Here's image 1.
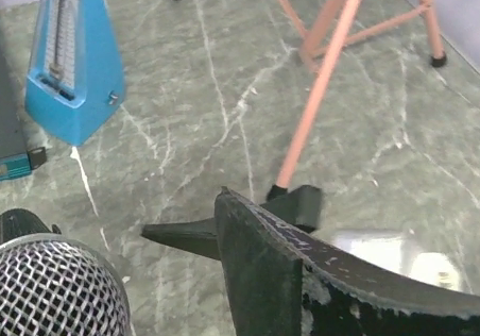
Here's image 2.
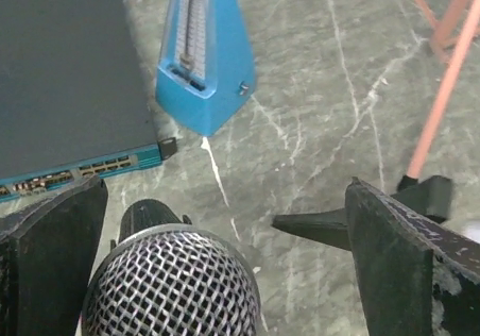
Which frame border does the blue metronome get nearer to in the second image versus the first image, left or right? right
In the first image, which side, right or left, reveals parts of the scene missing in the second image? right
